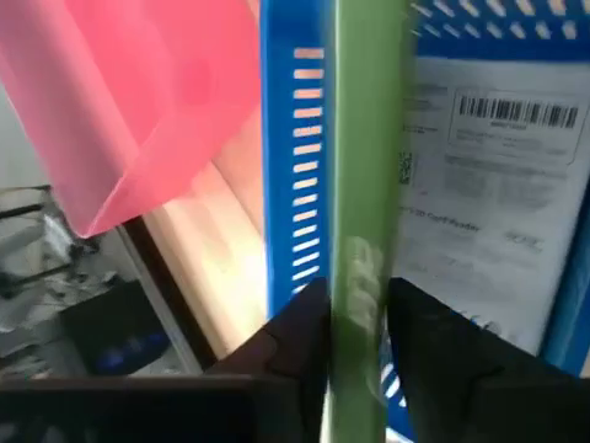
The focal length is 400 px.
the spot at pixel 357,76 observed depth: 0.069 meters
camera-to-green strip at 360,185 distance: 0.074 meters
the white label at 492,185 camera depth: 0.142 meters
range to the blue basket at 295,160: 0.151 meters
